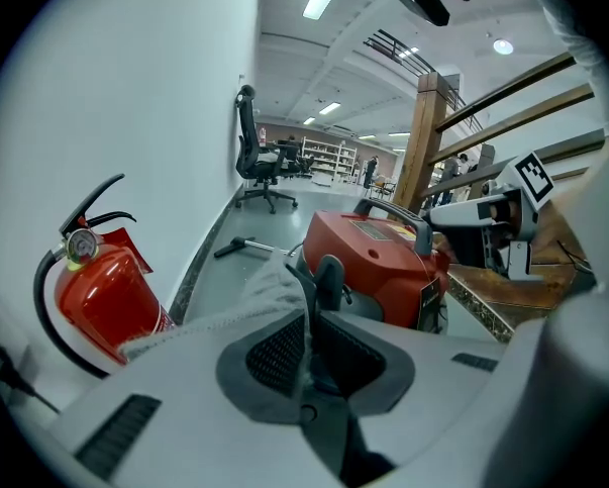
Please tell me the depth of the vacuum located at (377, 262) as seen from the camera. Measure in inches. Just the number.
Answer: 5.2
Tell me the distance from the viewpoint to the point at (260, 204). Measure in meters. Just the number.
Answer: 1.640
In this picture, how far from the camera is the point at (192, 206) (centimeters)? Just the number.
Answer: 57.8
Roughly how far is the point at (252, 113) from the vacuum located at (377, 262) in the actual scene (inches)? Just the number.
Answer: 57.8
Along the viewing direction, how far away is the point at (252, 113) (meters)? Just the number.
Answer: 0.986
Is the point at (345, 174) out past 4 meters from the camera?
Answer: Yes.
